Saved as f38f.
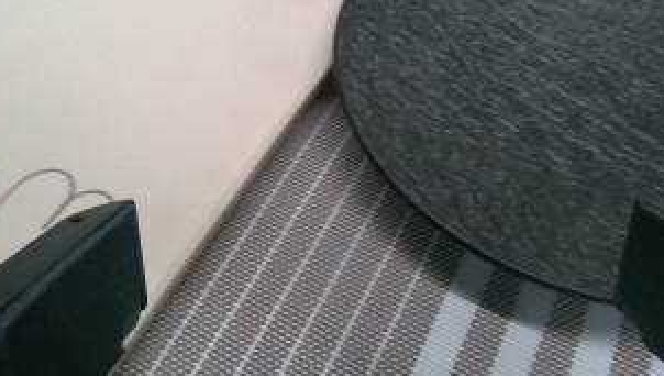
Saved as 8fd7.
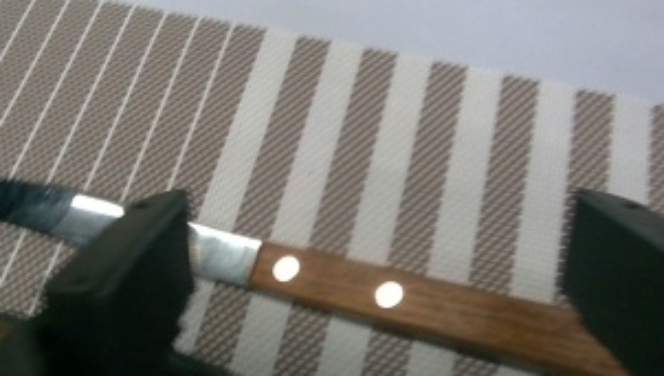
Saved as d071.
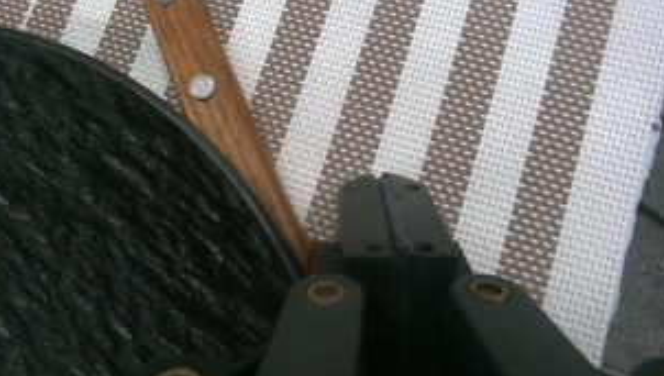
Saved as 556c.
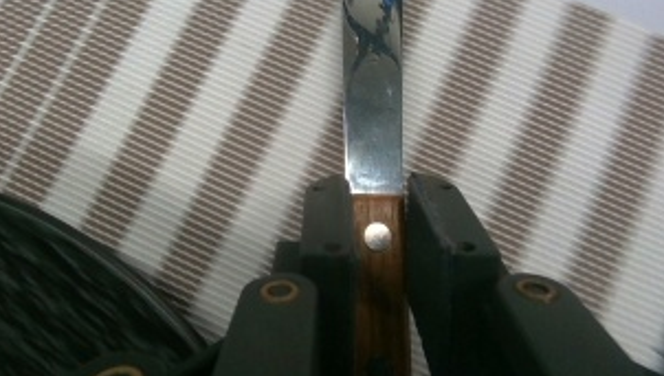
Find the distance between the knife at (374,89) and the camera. 9.7cm
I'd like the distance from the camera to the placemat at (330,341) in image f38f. 16.2cm
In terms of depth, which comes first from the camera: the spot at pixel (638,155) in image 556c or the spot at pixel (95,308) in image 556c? The spot at pixel (95,308) in image 556c
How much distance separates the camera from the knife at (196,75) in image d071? 11.1cm
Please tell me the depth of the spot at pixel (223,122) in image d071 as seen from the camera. 10.9cm
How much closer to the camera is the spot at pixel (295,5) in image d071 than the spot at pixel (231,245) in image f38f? 5.7cm
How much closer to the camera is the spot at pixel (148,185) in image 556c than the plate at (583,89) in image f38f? 7.8cm
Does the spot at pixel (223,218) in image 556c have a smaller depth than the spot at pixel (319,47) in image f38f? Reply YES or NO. YES
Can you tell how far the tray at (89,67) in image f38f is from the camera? 22.3cm
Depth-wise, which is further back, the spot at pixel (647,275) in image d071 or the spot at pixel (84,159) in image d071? The spot at pixel (647,275) in image d071
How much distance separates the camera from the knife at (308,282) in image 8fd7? 12.2cm
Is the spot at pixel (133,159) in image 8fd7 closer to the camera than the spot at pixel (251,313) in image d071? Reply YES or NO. NO
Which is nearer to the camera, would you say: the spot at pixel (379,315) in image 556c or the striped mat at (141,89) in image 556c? The spot at pixel (379,315) in image 556c
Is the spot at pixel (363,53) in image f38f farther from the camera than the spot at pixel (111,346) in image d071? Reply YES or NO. YES
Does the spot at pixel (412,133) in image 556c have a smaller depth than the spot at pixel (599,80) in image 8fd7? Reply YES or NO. YES
